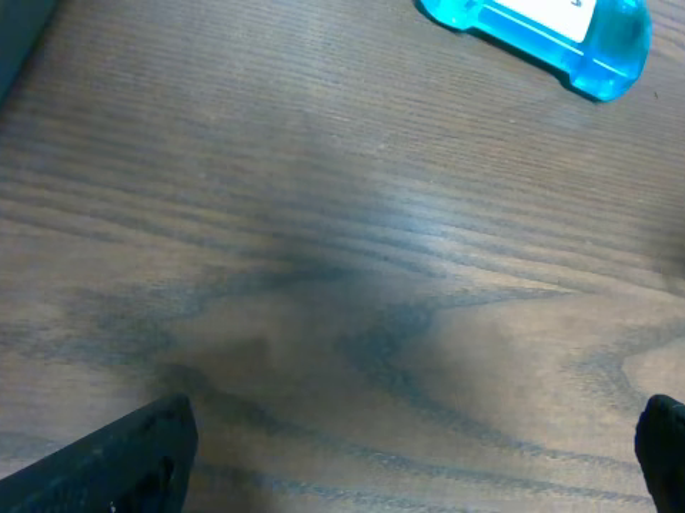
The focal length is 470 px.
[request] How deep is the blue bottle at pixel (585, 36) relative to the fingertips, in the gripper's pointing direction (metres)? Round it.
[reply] About 0.21 m.
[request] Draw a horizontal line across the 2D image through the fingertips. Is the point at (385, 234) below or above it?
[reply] Above.
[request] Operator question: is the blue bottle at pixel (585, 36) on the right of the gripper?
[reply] Yes.
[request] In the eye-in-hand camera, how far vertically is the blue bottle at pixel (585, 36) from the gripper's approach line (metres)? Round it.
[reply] Up 0.07 m.
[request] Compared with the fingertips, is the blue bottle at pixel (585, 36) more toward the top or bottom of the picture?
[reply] Top.
